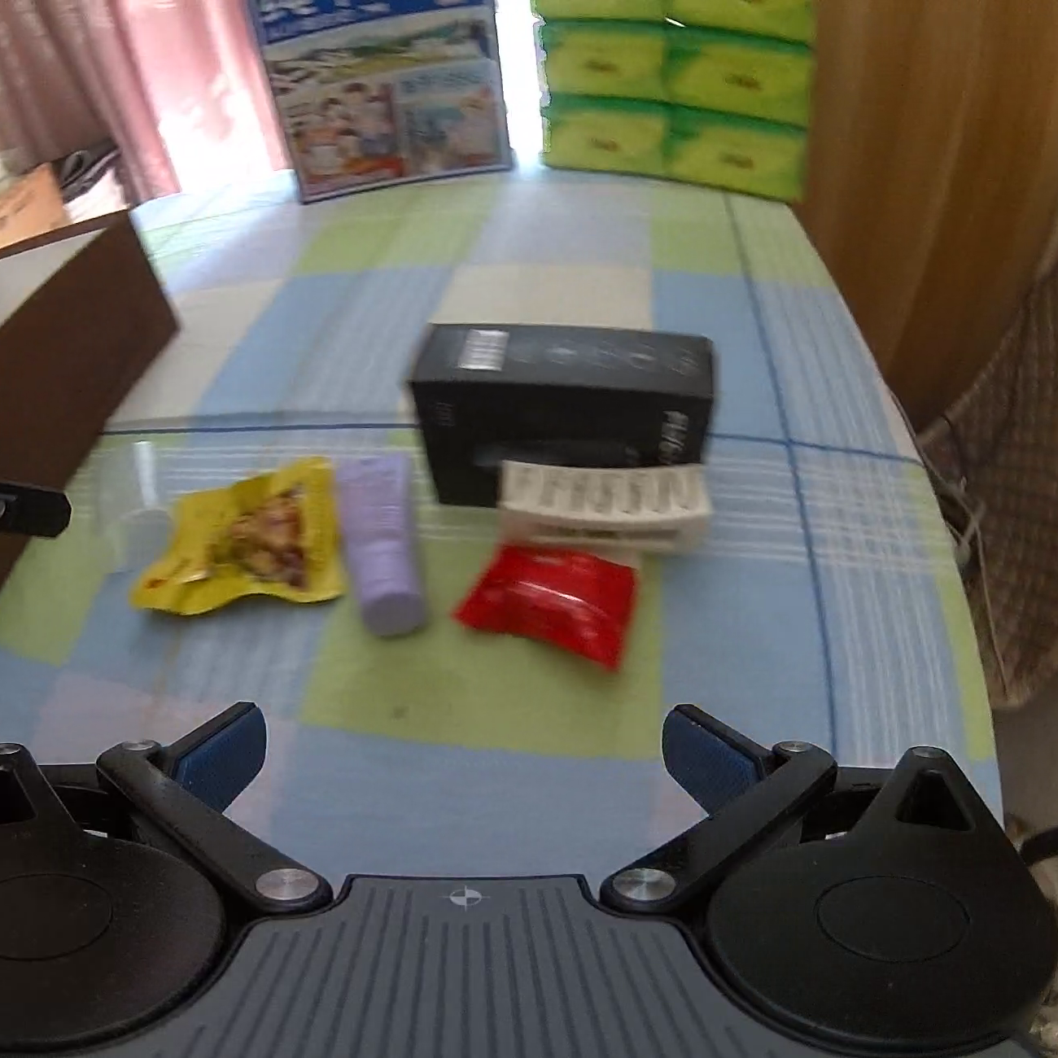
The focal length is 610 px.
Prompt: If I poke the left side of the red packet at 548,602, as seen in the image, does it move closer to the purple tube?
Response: No

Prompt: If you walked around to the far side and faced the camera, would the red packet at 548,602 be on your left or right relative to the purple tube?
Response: Left

